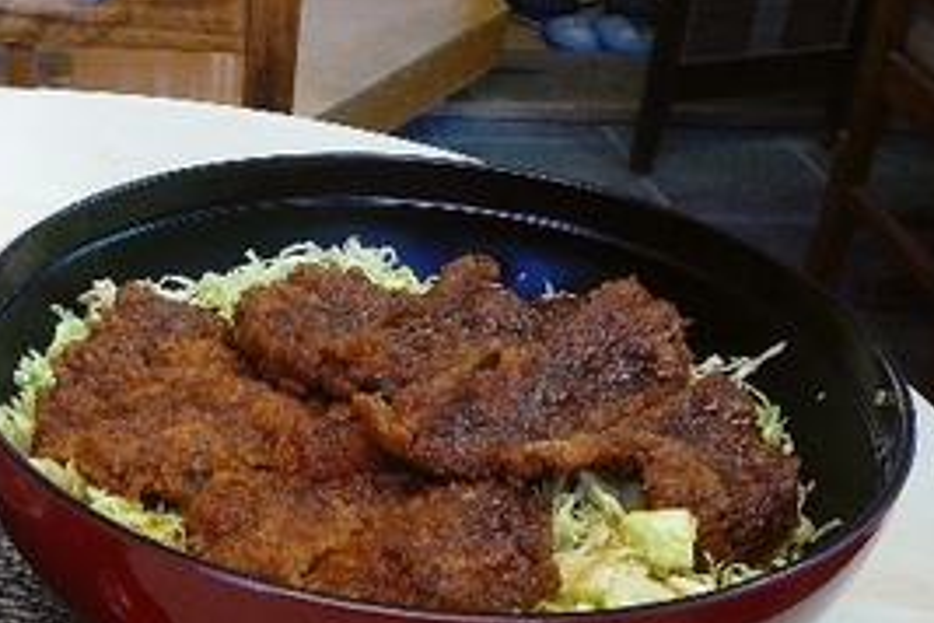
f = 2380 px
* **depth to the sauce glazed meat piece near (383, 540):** 62.8 centimeters
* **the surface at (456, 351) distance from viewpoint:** 69.0 centimeters
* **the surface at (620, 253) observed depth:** 74.6 centimeters
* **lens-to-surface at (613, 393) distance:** 68.3 centimeters
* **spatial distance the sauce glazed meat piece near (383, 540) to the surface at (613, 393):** 9.8 centimeters
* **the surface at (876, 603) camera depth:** 72.4 centimeters
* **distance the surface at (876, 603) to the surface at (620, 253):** 13.3 centimeters
